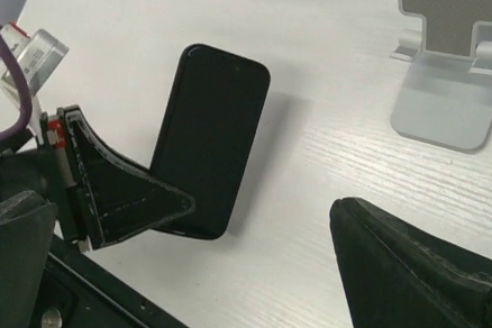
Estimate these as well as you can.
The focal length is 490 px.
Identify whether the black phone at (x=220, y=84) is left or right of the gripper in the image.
The answer is right.
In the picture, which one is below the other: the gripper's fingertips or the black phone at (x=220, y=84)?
The gripper's fingertips appear below the black phone at (x=220, y=84) in the picture.
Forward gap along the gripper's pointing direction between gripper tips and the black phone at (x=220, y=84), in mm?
About 200 millimeters.
